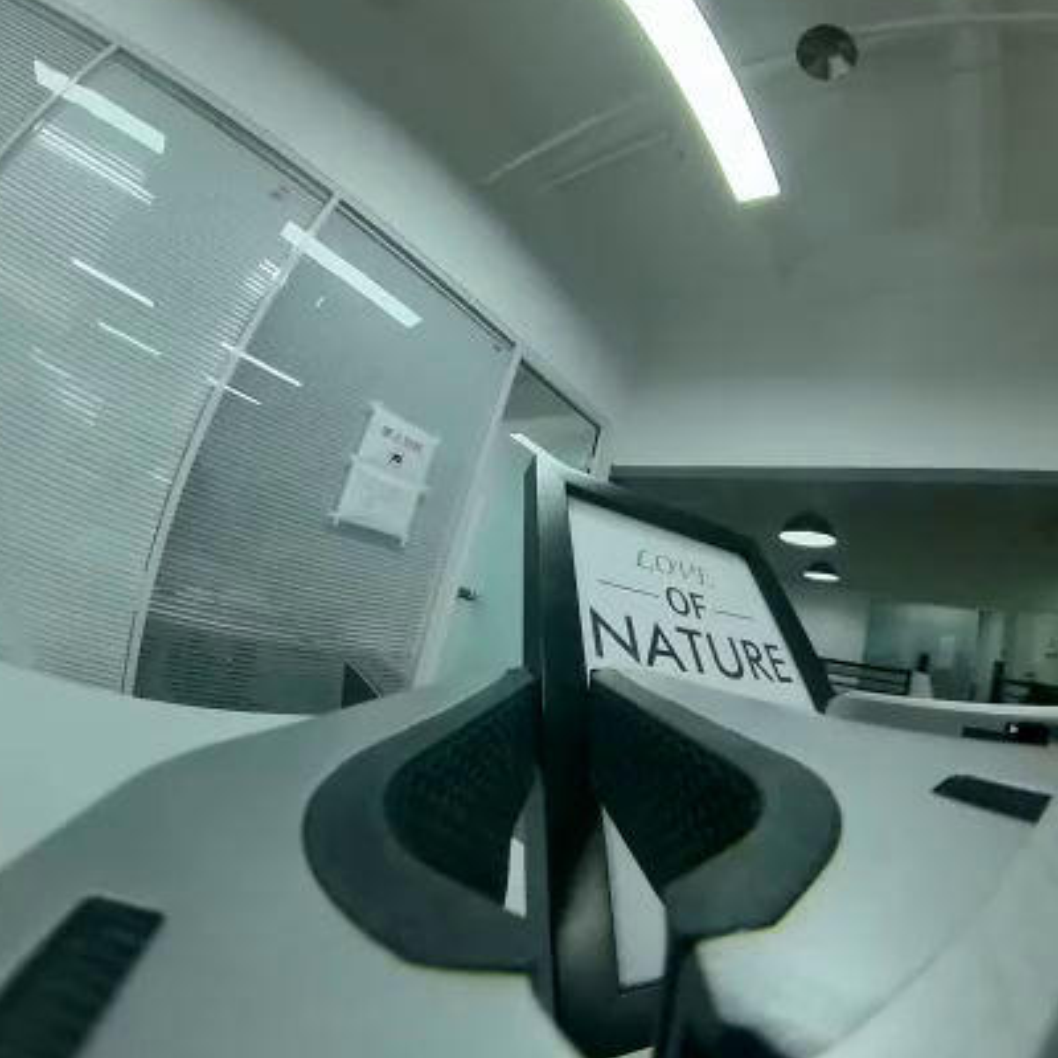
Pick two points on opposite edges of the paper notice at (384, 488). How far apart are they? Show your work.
True size ≈ 43.0 cm
Opposite edges: (371, 530), (406, 422)
Size in the image = √((406 - 371)² + (530 - 422)²) = 114 px
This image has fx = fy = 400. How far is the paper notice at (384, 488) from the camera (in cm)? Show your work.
Depth = focal length · true size / size in the image = 400 · 43.0 / 114 = 150.9 cm
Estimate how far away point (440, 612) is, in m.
1.641
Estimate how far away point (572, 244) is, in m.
2.132
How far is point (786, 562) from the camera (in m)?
5.633
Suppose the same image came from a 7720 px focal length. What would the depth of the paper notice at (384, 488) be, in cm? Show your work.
Depth = focal length · true size / size in the image = 7720 · 43.0 / 114 = 2911.9 cm
